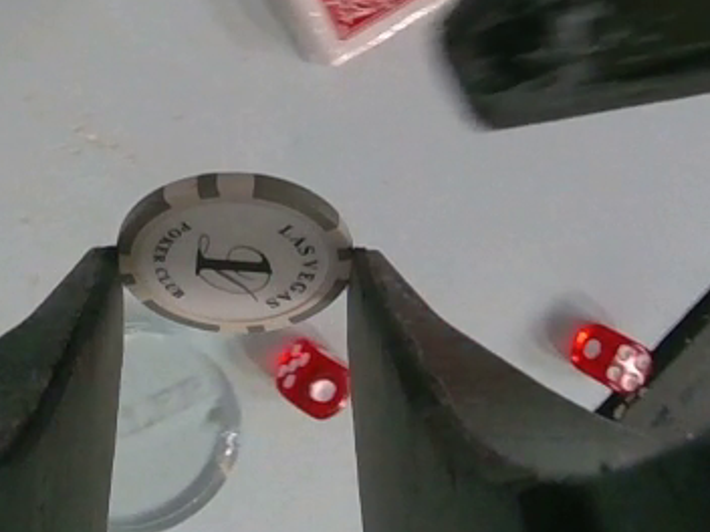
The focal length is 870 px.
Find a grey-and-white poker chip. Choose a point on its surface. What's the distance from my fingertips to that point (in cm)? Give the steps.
Where the fingertips would meet: pixel (241, 264), depth ≈ 14.9 cm
Grey-and-white poker chip: pixel (232, 250), depth ≈ 14.3 cm
Ahead = object depth − fingertip depth = 14.3 − 14.9 = -0.6 cm
Right of the fingertips ≈ -0.1 cm
Down from the fingertips ≈ -0.3 cm
Distance = √(ahead² + right² + down²) = √((-0.6)² + (-0.1)² + (-0.3)²) = 0.7 cm
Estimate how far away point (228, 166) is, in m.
0.25
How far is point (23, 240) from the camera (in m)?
0.24
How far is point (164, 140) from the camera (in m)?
0.25
